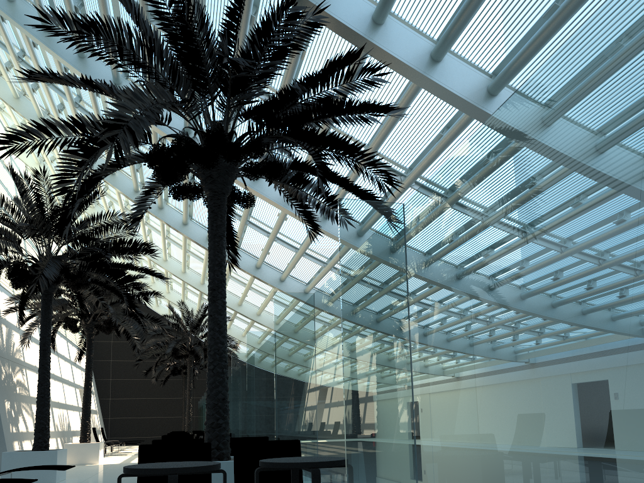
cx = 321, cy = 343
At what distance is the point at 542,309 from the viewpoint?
2496 mm

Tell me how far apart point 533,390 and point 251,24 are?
872 cm

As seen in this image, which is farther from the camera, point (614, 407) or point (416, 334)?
point (416, 334)

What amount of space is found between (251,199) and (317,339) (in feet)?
8.32

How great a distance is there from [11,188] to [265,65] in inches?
792

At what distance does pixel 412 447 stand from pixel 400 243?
4.84 feet

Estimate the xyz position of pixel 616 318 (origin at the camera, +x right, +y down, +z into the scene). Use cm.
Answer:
(111, -9, 207)

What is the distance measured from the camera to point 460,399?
322 centimetres

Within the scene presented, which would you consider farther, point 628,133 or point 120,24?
point 120,24

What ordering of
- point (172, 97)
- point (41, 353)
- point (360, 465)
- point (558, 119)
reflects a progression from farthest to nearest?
point (41, 353), point (172, 97), point (360, 465), point (558, 119)

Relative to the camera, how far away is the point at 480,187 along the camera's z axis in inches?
119

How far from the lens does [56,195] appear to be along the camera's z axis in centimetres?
556

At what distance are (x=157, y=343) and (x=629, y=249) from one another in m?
22.8

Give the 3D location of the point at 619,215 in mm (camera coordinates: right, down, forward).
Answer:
(1120, -482, 2062)

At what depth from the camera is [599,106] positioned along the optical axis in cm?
217

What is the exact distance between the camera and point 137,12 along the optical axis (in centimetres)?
660

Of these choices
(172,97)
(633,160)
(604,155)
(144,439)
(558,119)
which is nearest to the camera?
(633,160)

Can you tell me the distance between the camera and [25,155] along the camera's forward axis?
23.7 m

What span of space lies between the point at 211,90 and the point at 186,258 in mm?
16165

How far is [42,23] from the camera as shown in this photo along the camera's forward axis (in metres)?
12.4

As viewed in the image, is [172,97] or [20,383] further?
[20,383]

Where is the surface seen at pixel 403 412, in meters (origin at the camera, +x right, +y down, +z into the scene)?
(0.57, 0.48, 3.84)

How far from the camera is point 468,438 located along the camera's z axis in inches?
123
